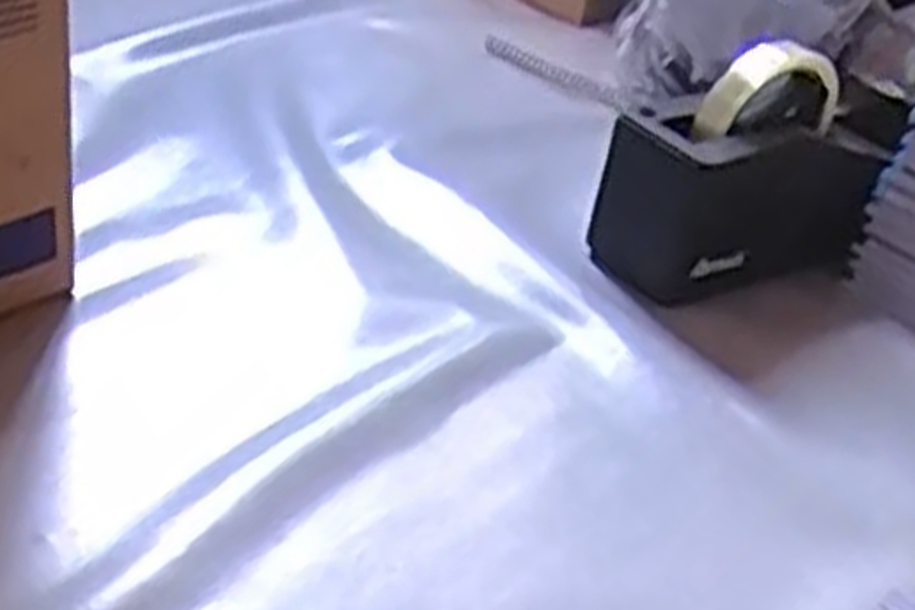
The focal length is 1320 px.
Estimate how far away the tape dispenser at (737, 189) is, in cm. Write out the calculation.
Edge pixels: (603, 164), (887, 164)
Real size ≈ 16.3 cm
Size in the image = 887 - 603 = 284 px
Depth = focal length * real size / size in the image = 1320 * 16.3 / 284 = 75.8 cm
